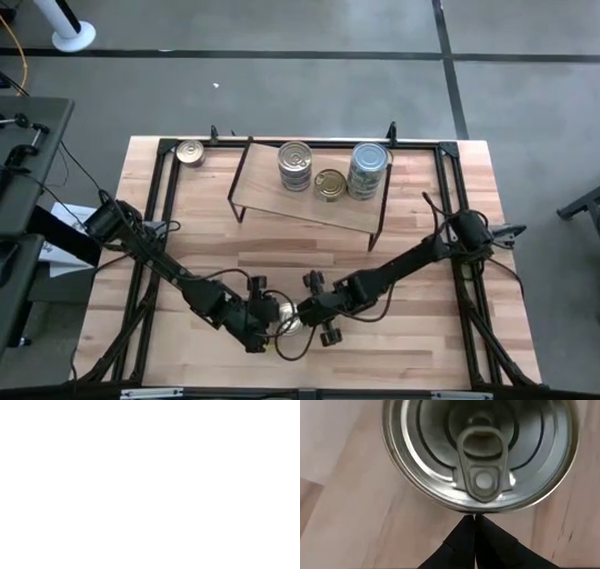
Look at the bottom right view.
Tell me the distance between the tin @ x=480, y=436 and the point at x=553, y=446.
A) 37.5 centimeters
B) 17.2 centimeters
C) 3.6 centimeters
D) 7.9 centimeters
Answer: C)
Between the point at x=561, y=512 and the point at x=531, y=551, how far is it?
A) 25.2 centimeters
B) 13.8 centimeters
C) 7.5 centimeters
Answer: C)
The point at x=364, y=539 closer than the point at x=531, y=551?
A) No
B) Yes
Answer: A)
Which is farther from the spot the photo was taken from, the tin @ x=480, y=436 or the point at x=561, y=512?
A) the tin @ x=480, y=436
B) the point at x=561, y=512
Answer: B)
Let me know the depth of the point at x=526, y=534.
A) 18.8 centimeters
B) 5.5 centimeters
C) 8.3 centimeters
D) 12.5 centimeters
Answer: D)
